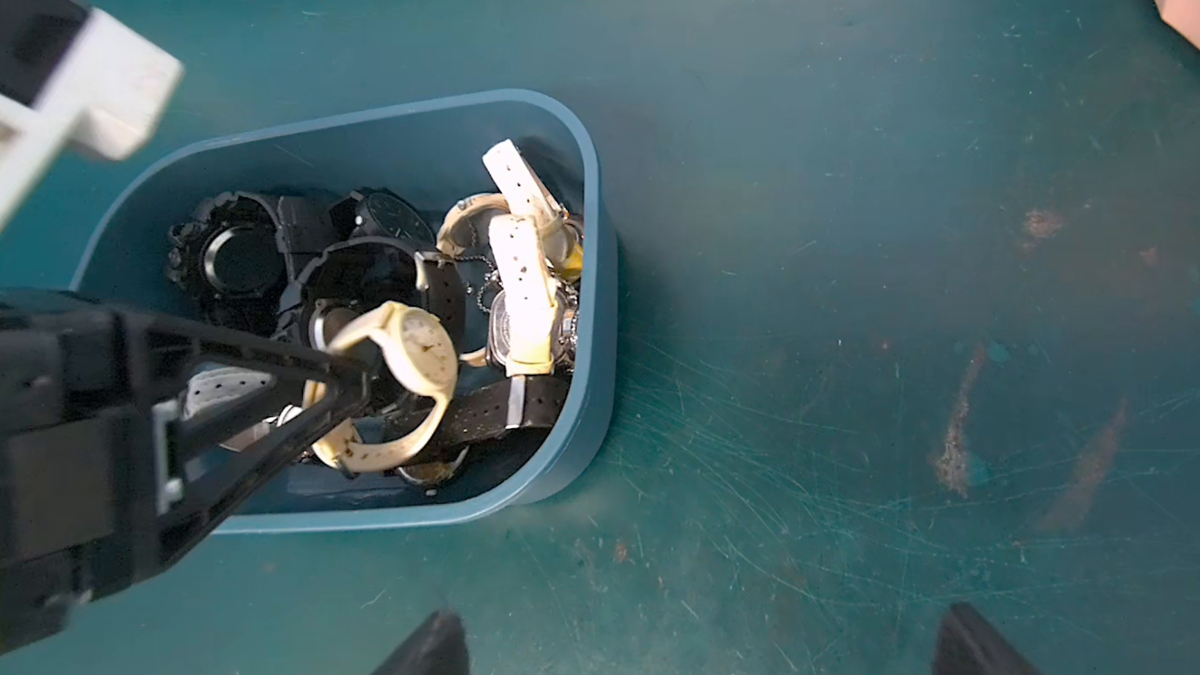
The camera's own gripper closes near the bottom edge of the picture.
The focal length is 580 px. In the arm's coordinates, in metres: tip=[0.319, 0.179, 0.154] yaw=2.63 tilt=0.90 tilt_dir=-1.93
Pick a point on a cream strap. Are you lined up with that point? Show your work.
Cream strap: at (411, 336)
Spot straight below the gripper: (754, 633)
Gap right in the picture ~ -0.120 m
Gap up in the picture ~ 0.095 m
Picture right, in the arm's axes = (cos(yaw), sin(yaw)) = (cos(2.63), sin(2.63)) = (-0.872, 0.490)
Picture up, in the arm's axes = (-sin(yaw), cos(yaw)) = (-0.490, -0.872)
Move = gap right * picture right + gap up * picture up = -0.120 * (-0.872, 0.490) + 0.095 * (-0.490, -0.872) = (0.058, -0.142) m
Target = tip + move = (0.319, 0.179) + (0.058, -0.142) = (0.377, 0.037) m
Length of the move = sqrt(0.058**2 + (-0.142)**2) = 0.153 m
Lined up (within 0.02 m)? 0.153 >= 0.02, so no
